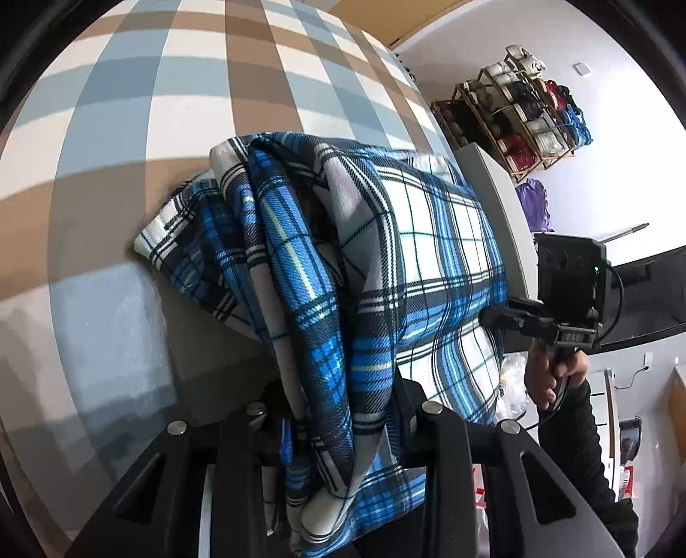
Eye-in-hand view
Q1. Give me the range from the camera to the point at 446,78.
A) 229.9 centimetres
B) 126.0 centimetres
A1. B

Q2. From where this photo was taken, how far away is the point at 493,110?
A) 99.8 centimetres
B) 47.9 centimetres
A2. A

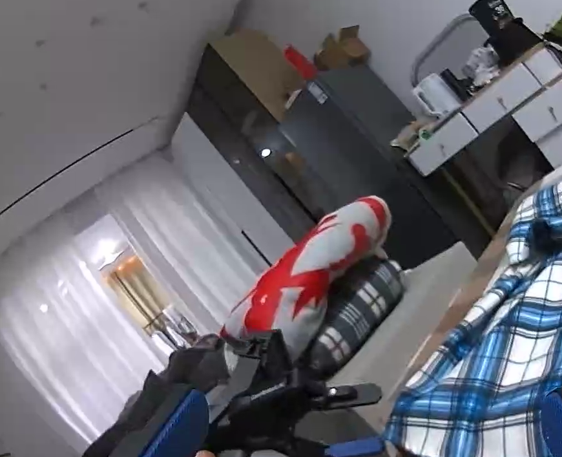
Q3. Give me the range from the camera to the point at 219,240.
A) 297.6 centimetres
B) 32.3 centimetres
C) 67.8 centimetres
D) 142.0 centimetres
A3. A

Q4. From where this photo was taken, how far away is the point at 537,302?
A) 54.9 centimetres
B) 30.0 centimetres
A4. B

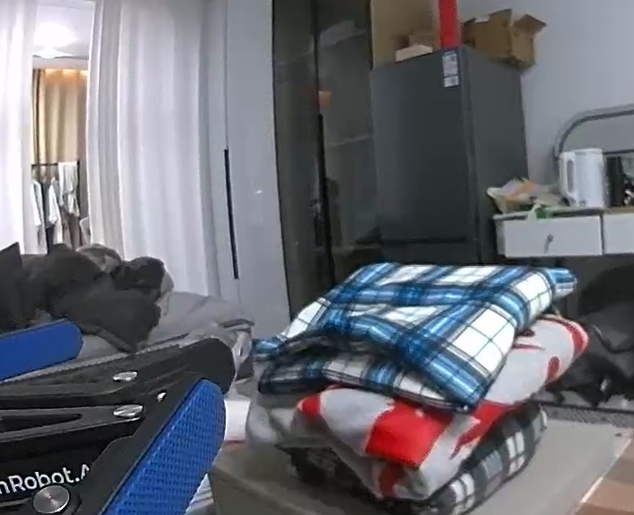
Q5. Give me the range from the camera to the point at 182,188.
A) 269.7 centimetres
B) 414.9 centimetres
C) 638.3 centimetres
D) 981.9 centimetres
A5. A

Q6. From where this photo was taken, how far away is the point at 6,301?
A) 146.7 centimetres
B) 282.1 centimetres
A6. A

